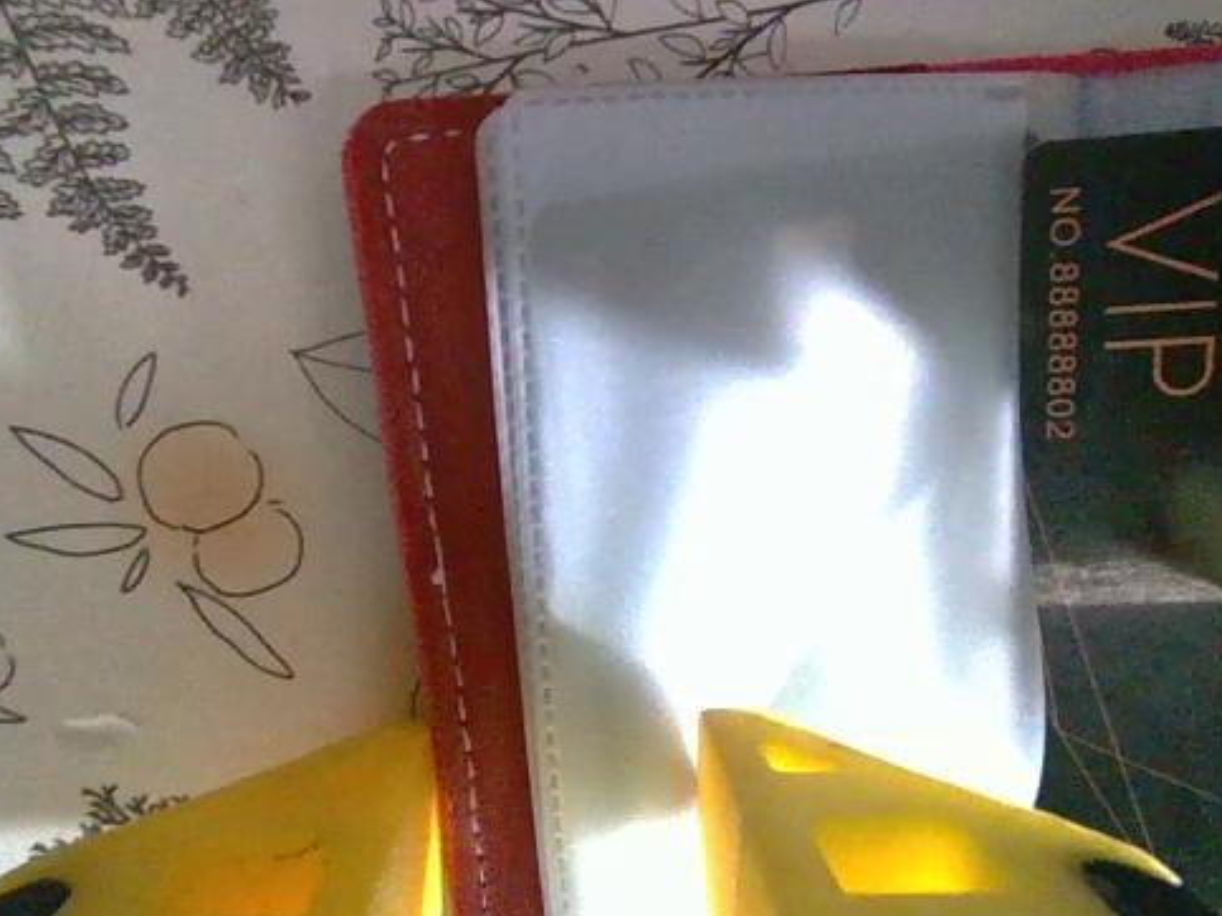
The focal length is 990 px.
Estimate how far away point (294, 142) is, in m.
0.09
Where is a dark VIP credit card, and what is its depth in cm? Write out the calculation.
Pixel: (1187, 256)
Edges: (1186, 132), (1186, 568)
Span in pixels = 568 - 132 = 436 px
Real span: about 4.2 cm
Distance from the camera = focal length * real span / span in pixels = 990 * 4.2 / 436 = 9.5 cm
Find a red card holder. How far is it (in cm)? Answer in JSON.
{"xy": [411, 150], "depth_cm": 8.3}
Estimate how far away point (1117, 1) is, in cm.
10.7
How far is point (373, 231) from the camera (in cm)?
8.3
